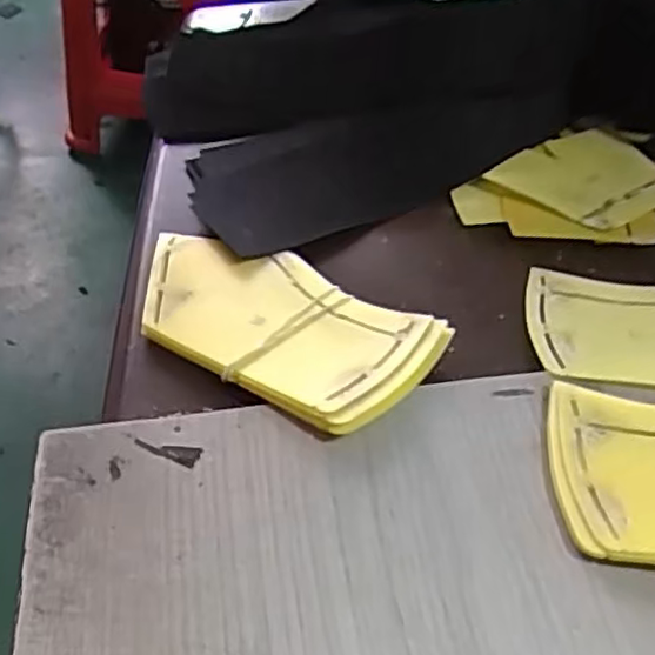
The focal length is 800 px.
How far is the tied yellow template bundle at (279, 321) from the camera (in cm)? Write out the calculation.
Opposite edges: (153, 251), (430, 373)
True span ≈ 13.5 cm
Apparent span = sqrt((430 - 153)^2 + (373 - 251)^2) = 303 px
Depth = focal length * true span / apparent span = 800 * 13.5 / 303 = 35.6 cm
